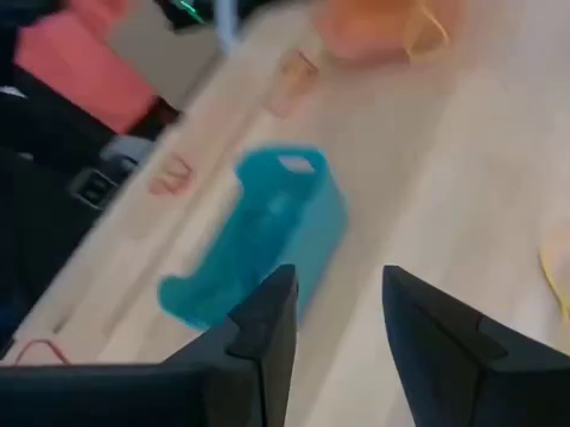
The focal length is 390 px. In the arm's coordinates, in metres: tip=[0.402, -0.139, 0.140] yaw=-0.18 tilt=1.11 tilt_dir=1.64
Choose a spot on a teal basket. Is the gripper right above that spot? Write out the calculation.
Teal basket: pixel (292, 189)
Going straight down, the gripper lands at: (440, 405)
Error right in the image ≈ -0.085 m
Error up in the image ≈ 0.185 m
Image right, in the arm's axes = (cos(yaw), sin(yaw)) = (cos(-0.18), sin(-0.18)) = (0.984, -0.179)
Image up, in the arm's axes = (-sin(yaw), cos(yaw)) = (0.179, 0.984)
Move = error right * image right + error up * image up = -0.085 * (0.984, -0.179) + 0.185 * (0.179, 0.984) = (-0.051, 0.197) m
New position = tip + move = (0.402, -0.139) + (-0.051, 0.197) = (0.351, 0.058) m
Distance to move = sqrt((-0.051)^2 + 0.197^2) = 0.203 m
Lined up (within 0.02 m)? 0.203 >= 0.02, so no
